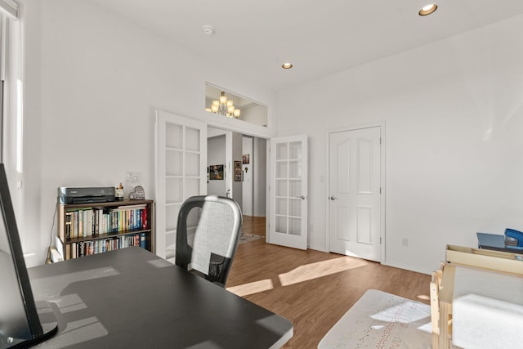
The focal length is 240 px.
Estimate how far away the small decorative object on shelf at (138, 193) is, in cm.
260.4
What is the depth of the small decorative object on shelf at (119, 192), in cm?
247.9
